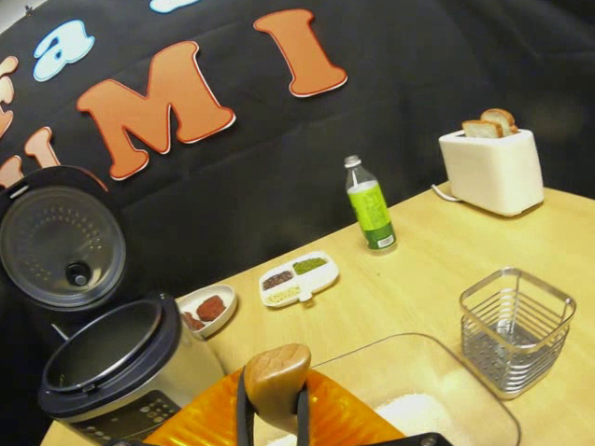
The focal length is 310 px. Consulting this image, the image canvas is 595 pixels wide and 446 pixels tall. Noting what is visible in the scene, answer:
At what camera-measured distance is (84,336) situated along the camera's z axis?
322 millimetres

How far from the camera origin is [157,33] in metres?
0.582

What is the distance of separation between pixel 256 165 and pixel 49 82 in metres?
0.712

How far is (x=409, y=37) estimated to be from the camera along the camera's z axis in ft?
2.260

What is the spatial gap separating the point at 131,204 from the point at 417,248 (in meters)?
0.701

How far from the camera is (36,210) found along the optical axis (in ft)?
0.949

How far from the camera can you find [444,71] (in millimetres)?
732

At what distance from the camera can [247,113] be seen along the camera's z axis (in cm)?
69.9

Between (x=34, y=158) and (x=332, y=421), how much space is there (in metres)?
0.997

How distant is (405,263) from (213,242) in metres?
0.500

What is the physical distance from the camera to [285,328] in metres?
0.452

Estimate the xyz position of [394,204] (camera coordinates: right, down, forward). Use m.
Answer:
(0.279, -0.061, 0.824)

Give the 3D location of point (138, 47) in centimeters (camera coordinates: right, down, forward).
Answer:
(-40.7, -54.9, 58.3)

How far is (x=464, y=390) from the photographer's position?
8.23 inches

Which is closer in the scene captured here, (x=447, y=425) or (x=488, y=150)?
(x=447, y=425)

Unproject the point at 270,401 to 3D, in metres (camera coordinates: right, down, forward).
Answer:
(-0.009, 0.077, 0.094)

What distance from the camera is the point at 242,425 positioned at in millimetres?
73

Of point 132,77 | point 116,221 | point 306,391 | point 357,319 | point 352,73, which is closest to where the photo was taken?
point 306,391

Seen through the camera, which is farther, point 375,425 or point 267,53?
point 267,53

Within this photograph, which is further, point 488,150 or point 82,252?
point 488,150

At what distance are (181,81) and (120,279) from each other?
569mm

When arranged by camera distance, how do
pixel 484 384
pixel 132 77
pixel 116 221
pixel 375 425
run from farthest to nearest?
pixel 132 77 > pixel 116 221 > pixel 484 384 > pixel 375 425

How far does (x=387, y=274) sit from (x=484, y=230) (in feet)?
0.697
